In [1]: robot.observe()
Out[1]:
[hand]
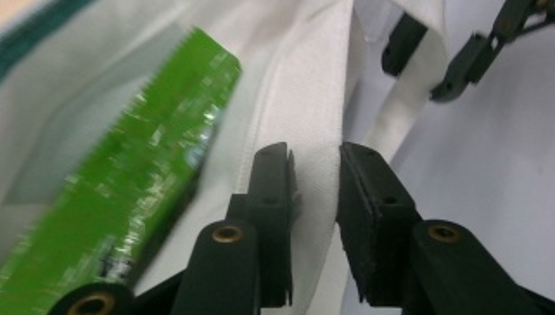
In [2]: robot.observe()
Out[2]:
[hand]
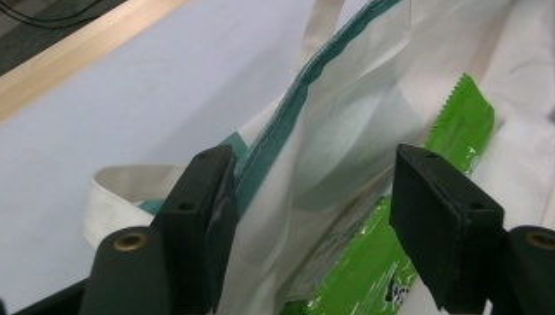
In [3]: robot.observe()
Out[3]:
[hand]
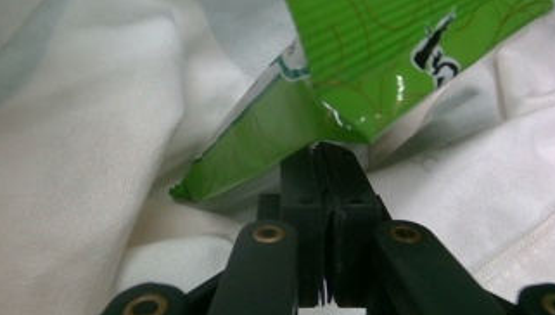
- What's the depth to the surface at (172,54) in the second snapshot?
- 0.352 m from the camera.
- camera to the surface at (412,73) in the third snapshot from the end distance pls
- It's 0.208 m away.
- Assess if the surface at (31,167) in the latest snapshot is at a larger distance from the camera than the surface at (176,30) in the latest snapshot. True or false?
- false
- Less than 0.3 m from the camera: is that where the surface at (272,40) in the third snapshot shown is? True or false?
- true
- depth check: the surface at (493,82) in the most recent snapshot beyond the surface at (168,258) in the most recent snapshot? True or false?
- true
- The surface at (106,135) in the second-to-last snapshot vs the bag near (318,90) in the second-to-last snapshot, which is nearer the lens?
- The closer one is the bag near (318,90) in the second-to-last snapshot.
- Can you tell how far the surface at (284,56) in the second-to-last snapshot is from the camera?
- It's about 0.350 m away.
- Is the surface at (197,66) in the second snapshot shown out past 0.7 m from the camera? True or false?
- false
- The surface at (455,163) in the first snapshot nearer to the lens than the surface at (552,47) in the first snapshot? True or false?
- true
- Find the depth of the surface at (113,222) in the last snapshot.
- The camera is 0.107 m from the surface at (113,222) in the last snapshot.
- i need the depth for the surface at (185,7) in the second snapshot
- Maybe 0.380 m.
